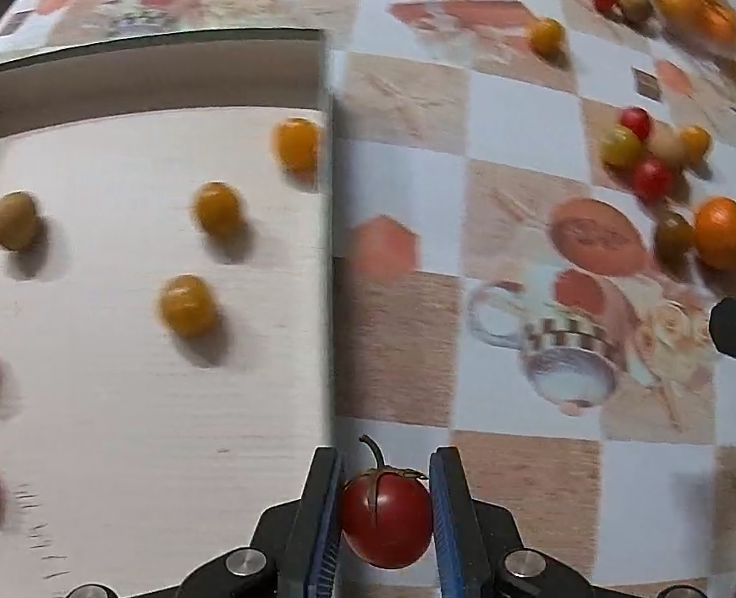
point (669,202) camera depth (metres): 0.25
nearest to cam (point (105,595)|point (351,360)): point (105,595)
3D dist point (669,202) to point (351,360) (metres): 0.19
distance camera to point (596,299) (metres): 0.22
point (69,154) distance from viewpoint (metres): 0.23
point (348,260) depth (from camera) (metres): 0.22
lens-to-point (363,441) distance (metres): 0.19
